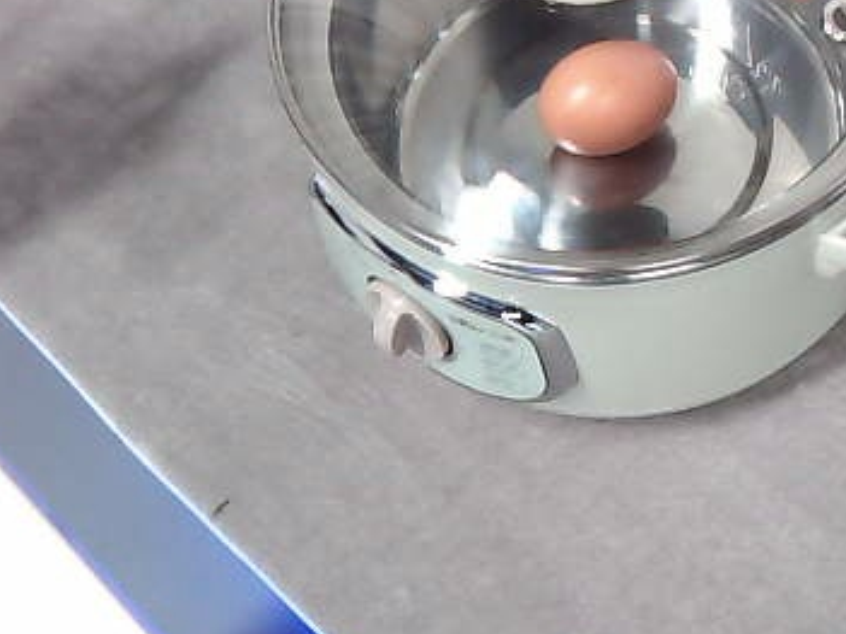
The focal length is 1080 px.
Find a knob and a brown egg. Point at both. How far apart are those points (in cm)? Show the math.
Knob: pixel (403, 326), depth ≈ 40.0 cm
Brown egg: pixel (608, 97), depth ≈ 43.6 cm
Difference in the image plane ≈ 12.3 cm
Depth difference = 43.6 − 40.0 = 3.6 cm
Distance = √(difference in the image plane² + depth difference²) = √(12.3² + 3.6²) = 12.8 cm
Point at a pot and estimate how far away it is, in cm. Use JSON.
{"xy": [649, 278], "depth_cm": 35.3}
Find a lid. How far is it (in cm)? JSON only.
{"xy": [794, 18], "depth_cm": 42.0}
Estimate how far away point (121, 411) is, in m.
0.499
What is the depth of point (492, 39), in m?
0.492
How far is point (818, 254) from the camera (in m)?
0.376
